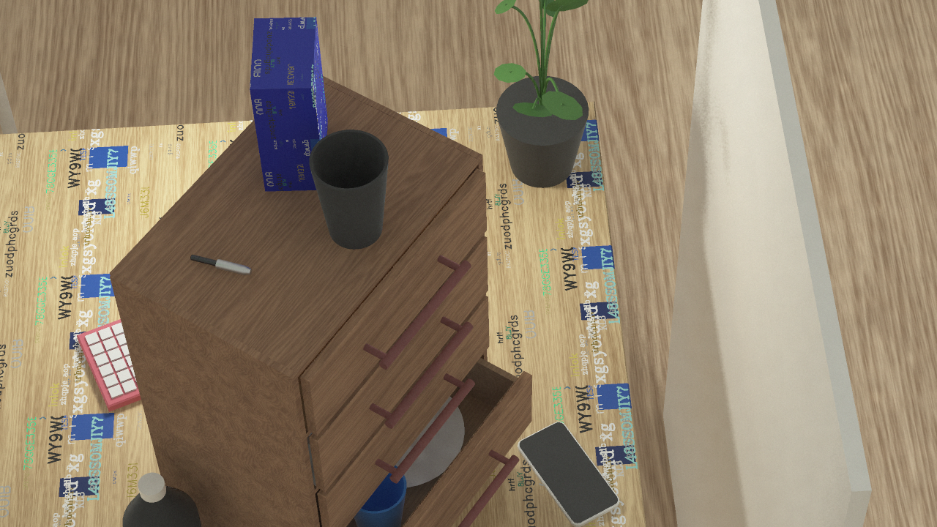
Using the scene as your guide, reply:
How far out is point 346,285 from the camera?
7.384ft

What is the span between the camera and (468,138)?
3132mm

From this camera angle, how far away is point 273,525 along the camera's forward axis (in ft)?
8.155

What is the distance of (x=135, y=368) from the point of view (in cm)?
239.7

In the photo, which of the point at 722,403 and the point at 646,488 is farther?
the point at 646,488

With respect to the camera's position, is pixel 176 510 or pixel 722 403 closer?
pixel 176 510

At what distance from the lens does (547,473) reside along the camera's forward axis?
2777 millimetres

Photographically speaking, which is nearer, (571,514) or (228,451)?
(228,451)

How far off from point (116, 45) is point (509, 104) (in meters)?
1.661

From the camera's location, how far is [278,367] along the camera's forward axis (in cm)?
218.9

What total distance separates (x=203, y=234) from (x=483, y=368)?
1.601 feet

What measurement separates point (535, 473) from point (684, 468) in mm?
849

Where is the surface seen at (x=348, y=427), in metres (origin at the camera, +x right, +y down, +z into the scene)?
(-0.131, 0.178, 2.337)

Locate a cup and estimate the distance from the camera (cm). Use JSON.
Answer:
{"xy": [351, 186], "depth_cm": 228.5}

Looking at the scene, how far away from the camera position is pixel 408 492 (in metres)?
2.627

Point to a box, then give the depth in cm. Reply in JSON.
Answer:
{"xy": [287, 99], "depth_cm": 221.0}

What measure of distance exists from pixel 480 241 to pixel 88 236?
812mm

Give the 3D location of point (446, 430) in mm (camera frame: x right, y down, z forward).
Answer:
(-28, 207, 2669)

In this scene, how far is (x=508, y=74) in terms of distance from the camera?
9.567ft
